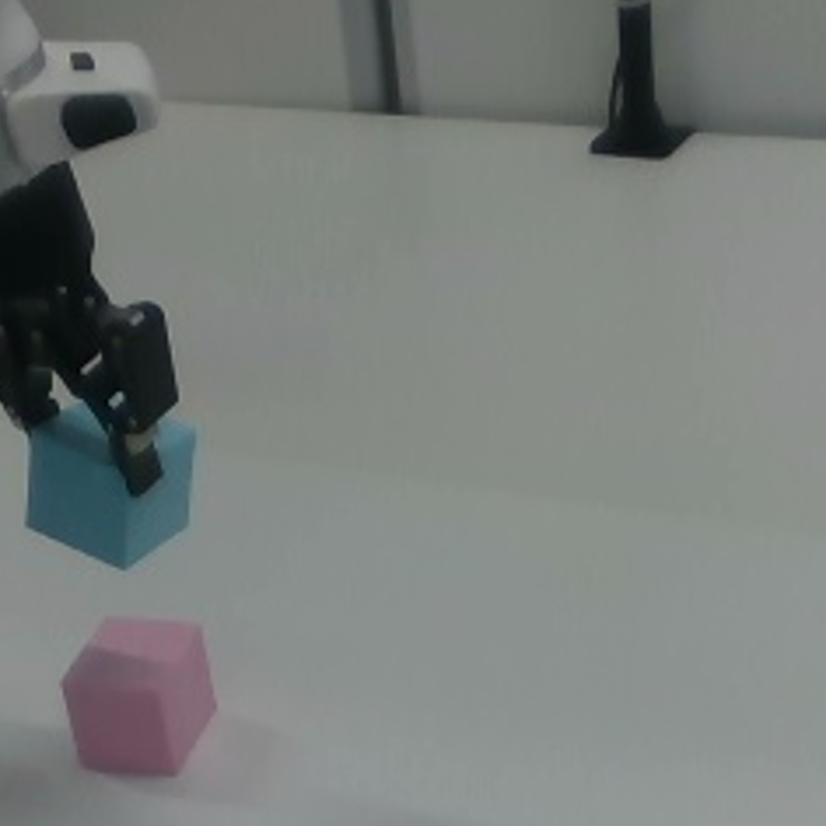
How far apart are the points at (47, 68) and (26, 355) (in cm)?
15.0
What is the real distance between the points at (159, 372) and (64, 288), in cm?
6.0
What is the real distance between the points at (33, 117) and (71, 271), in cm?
8.1
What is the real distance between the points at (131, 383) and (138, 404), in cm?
1.2
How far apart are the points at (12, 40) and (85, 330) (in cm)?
14.1
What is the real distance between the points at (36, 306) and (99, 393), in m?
0.051
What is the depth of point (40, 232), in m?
0.973
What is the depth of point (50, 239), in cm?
97.8
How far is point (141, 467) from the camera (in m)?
1.049
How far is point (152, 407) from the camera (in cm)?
102.0
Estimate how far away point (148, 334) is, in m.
0.997
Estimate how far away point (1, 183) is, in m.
0.948
